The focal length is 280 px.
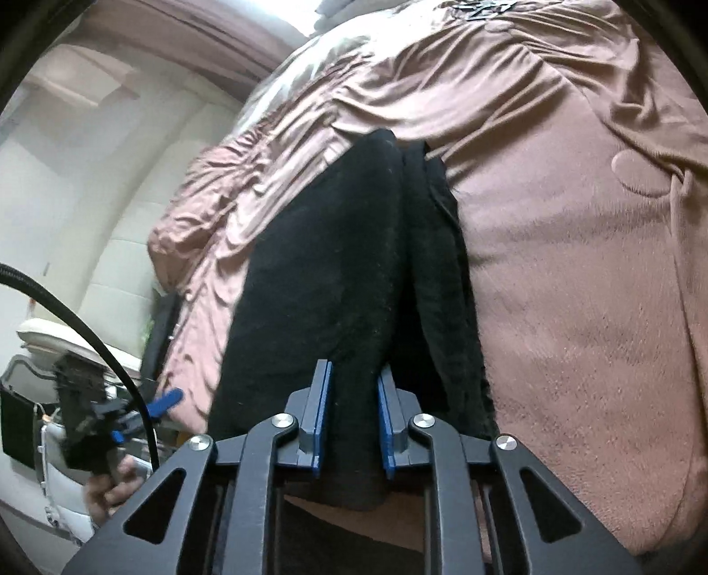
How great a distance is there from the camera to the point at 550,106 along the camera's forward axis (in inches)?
7.20

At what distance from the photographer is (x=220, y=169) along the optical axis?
860 mm

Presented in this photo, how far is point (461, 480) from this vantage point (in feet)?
0.18

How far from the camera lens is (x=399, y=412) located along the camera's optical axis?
8.6cm

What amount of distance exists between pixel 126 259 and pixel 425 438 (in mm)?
1227

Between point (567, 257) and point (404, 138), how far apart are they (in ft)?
0.80

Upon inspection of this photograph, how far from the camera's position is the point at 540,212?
0.17 metres

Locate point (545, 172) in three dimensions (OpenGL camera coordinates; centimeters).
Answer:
(15.0, 9.3, -17.2)

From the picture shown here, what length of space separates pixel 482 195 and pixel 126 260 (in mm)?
1200

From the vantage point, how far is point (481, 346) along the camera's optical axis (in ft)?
0.52

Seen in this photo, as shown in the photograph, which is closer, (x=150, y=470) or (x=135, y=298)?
(x=150, y=470)

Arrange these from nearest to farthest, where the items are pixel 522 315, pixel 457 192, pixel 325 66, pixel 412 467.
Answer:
pixel 412 467 < pixel 522 315 < pixel 457 192 < pixel 325 66

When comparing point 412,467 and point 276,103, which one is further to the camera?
point 276,103

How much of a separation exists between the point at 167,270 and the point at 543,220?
92.6 cm

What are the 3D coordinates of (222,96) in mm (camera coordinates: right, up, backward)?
(-762, 1146, -1258)

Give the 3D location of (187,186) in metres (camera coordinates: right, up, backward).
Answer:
(-0.619, 0.390, -0.881)

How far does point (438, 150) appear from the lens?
0.860 ft

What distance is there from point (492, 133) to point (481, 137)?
12mm

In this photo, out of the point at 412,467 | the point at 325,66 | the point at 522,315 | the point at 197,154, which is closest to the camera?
the point at 412,467

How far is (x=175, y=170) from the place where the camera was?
1053mm

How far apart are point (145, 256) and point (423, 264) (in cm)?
116.1

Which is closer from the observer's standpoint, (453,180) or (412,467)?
(412,467)

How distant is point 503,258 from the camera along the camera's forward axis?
175 mm
